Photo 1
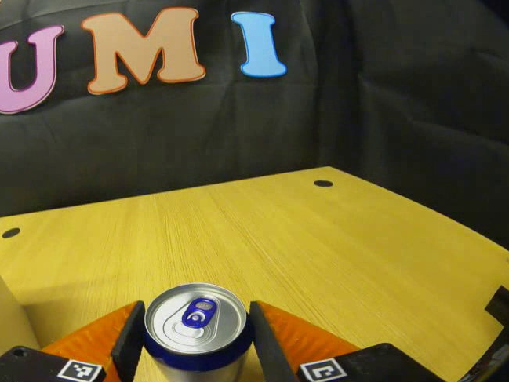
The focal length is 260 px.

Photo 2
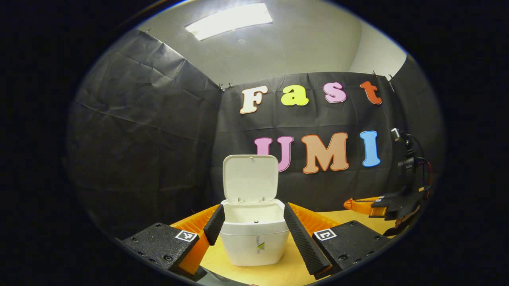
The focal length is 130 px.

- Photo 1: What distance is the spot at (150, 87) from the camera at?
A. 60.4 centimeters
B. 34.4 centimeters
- A. 60.4 centimeters
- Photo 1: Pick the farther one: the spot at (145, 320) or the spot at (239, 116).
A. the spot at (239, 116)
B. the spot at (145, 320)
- A. the spot at (239, 116)
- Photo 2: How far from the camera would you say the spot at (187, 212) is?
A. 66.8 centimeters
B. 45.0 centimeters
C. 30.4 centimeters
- A. 66.8 centimeters
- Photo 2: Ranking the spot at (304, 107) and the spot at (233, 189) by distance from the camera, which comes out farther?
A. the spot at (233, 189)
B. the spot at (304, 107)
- B. the spot at (304, 107)
